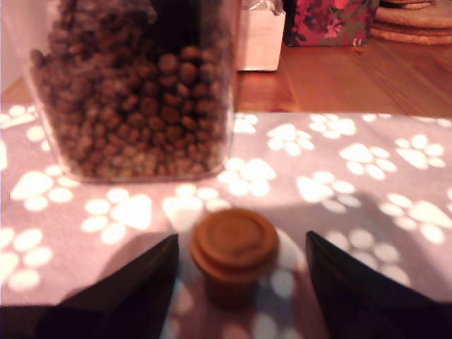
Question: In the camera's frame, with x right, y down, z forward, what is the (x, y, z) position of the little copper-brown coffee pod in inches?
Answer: (0.1, 0.9, 4.1)

